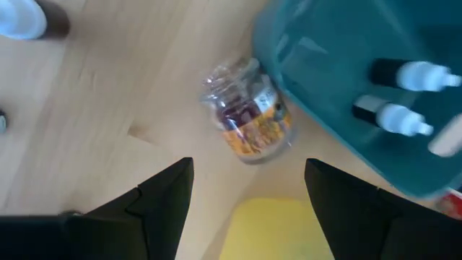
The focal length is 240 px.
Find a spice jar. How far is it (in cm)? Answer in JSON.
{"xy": [250, 115], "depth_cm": 12.0}
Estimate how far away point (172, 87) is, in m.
0.145
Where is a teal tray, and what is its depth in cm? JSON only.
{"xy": [321, 38], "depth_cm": 15.3}
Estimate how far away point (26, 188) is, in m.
0.146
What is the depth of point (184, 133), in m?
0.157
